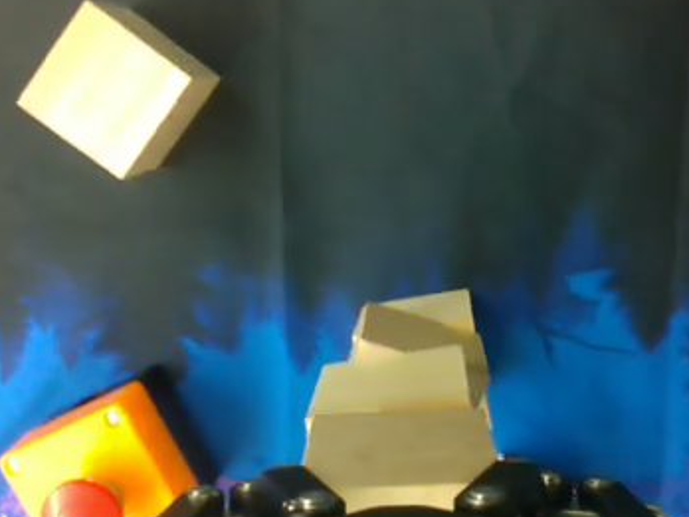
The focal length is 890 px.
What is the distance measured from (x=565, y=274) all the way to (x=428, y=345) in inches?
5.11

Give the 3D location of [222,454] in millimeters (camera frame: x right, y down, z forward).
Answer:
(-70, 113, 527)

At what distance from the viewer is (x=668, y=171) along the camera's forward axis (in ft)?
1.53

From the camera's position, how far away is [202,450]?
528 mm

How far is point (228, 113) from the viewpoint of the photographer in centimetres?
48.4

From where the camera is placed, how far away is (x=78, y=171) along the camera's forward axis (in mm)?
500

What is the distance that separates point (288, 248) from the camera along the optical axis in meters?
0.50

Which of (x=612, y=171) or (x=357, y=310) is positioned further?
(x=357, y=310)

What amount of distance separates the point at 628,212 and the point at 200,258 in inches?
9.29

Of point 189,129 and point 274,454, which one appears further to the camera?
point 274,454

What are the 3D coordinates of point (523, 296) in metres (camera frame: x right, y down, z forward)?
(0.099, 0.021, 0.490)

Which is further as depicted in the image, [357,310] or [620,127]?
[357,310]

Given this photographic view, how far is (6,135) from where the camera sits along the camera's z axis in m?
0.50

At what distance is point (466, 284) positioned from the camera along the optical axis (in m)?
0.49

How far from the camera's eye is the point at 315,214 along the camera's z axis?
1.613 feet

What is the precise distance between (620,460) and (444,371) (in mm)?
205

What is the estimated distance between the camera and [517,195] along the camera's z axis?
47.8 centimetres

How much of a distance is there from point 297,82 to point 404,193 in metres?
0.08

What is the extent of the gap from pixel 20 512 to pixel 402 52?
0.35 m

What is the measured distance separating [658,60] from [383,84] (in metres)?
0.14

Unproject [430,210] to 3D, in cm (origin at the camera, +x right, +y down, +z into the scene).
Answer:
(4.7, -2.6, 48.5)
